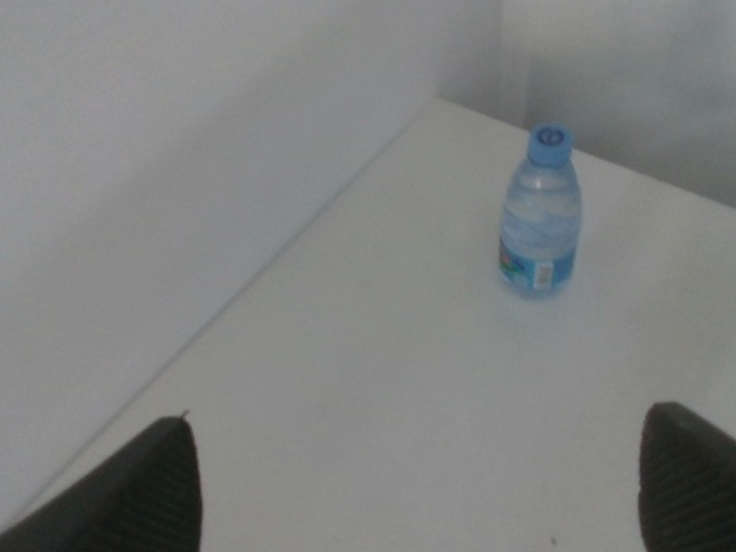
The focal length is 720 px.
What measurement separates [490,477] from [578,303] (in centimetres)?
17.6

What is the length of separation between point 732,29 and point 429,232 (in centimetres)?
36.9

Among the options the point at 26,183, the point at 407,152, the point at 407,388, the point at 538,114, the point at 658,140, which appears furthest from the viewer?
the point at 538,114

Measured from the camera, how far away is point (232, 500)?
1.856 ft

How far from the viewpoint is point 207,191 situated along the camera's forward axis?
588 millimetres

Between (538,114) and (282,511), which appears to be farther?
(538,114)

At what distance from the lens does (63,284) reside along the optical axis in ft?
1.677

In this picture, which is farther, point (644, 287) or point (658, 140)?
point (658, 140)

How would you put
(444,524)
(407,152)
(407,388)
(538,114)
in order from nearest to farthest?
(444,524)
(407,388)
(407,152)
(538,114)

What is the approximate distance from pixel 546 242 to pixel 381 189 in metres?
0.235

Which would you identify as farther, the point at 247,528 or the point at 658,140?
the point at 658,140

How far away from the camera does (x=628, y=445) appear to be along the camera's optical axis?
1.761 feet

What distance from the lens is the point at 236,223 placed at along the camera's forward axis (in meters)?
0.635

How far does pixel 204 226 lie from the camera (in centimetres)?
60.4

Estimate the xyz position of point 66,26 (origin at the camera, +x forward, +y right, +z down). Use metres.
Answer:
(0.432, -0.175, -0.145)

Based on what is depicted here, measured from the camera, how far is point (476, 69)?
34.81 inches

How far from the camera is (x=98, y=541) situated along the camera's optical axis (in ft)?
0.280

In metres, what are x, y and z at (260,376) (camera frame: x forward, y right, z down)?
(0.632, -0.093, 0.088)

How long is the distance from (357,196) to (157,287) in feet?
0.791

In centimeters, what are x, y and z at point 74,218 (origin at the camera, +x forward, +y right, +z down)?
(49.6, -19.6, -3.9)

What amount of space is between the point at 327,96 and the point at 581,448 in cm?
37.5

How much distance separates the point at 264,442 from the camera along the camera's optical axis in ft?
1.943

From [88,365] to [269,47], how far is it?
0.932 feet
